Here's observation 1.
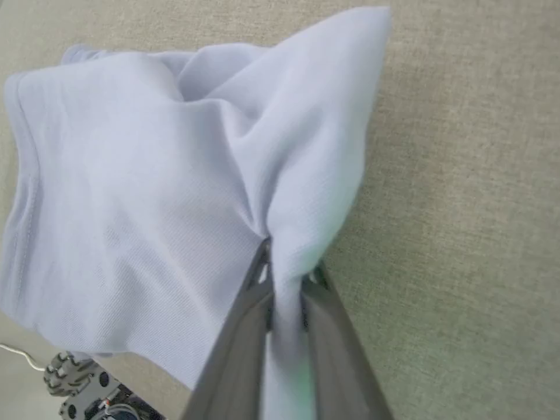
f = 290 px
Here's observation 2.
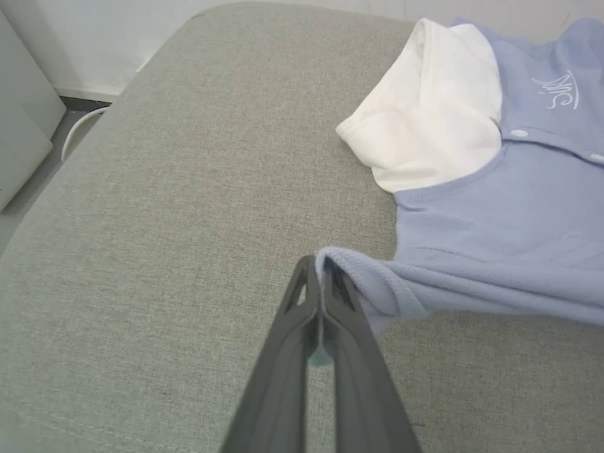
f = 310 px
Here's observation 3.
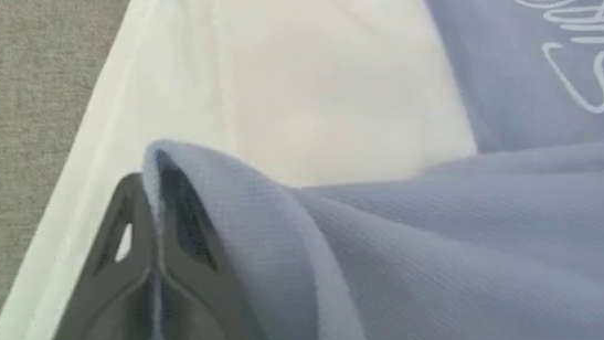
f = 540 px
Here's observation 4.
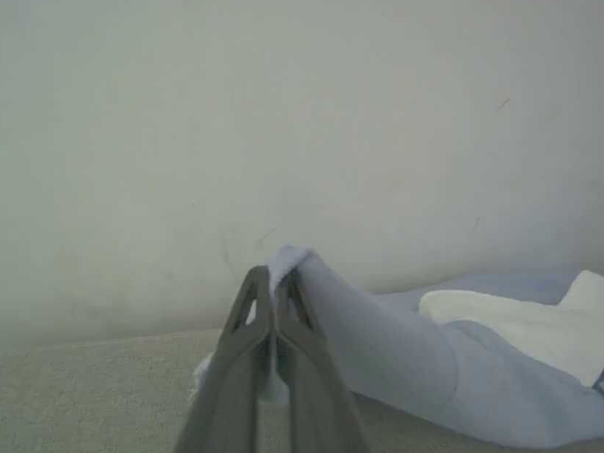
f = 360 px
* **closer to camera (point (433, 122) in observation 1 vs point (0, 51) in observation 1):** point (433, 122) in observation 1
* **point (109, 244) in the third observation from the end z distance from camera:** 0.202 m
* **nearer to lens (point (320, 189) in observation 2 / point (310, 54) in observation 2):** point (320, 189) in observation 2
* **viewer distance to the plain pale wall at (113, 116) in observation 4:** 0.266 m
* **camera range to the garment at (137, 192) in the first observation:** 0.126 m
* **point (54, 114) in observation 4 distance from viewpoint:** 0.258 m
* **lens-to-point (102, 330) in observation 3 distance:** 0.068 m
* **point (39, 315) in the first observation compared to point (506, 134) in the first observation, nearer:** point (506, 134) in the first observation
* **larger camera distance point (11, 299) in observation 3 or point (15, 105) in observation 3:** point (15, 105) in observation 3
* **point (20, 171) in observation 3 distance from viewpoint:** 0.135 m
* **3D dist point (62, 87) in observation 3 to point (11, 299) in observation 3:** 0.064 m
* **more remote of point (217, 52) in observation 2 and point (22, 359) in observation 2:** point (217, 52) in observation 2
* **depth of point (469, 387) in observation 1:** 0.109 m
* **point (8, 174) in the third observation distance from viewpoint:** 0.133 m
